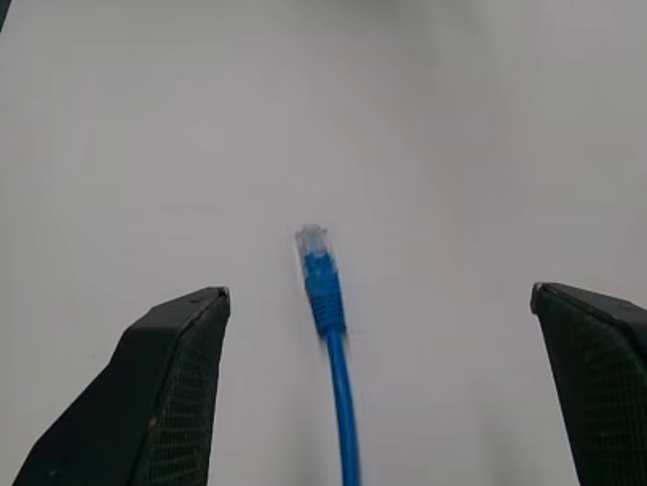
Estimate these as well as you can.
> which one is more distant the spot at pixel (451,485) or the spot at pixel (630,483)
The spot at pixel (451,485).
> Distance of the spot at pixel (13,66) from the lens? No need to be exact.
27 cm.
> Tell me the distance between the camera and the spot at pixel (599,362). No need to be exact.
8 cm.
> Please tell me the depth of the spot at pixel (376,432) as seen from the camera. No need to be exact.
19 cm.
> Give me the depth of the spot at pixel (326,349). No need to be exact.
20 cm.
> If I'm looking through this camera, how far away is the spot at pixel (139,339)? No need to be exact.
8 cm.
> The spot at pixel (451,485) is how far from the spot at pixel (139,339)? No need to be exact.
13 cm.
